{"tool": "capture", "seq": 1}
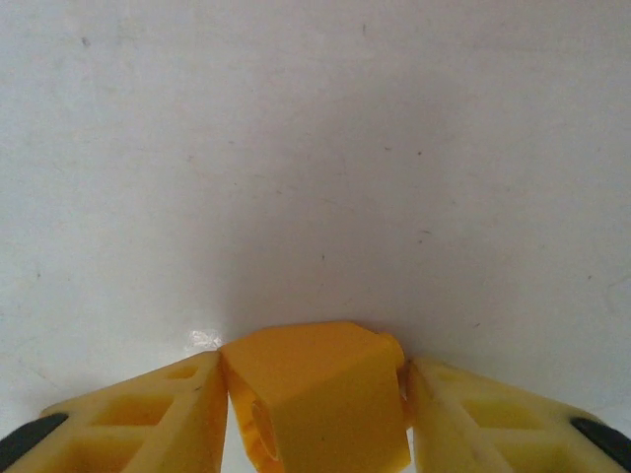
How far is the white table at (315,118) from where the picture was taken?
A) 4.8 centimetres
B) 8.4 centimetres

B)

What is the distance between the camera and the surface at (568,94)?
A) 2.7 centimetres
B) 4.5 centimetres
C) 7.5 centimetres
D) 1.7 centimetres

C)

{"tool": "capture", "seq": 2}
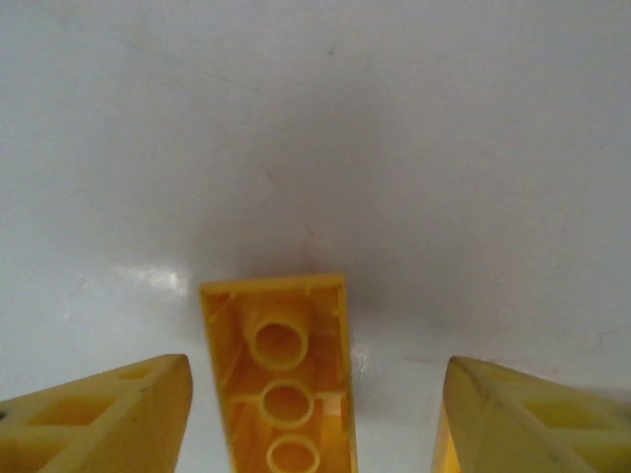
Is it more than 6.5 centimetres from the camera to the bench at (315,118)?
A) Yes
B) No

A)

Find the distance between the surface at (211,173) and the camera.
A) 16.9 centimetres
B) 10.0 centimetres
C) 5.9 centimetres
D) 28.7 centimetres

B)

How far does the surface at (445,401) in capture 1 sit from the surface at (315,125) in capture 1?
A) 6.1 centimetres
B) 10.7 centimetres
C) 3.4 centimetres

A)

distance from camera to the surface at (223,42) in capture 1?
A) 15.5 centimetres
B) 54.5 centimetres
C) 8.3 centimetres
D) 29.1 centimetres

C)

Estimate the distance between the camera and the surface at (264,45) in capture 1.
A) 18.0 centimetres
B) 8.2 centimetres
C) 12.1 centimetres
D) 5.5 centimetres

B)

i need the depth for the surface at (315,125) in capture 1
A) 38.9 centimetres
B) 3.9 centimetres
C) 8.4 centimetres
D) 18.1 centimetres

C)

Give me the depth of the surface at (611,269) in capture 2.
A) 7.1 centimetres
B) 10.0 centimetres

B)

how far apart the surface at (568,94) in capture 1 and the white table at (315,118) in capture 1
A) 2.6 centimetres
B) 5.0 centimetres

B)

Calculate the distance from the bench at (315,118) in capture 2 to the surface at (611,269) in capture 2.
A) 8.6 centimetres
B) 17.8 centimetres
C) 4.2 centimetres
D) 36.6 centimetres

A)

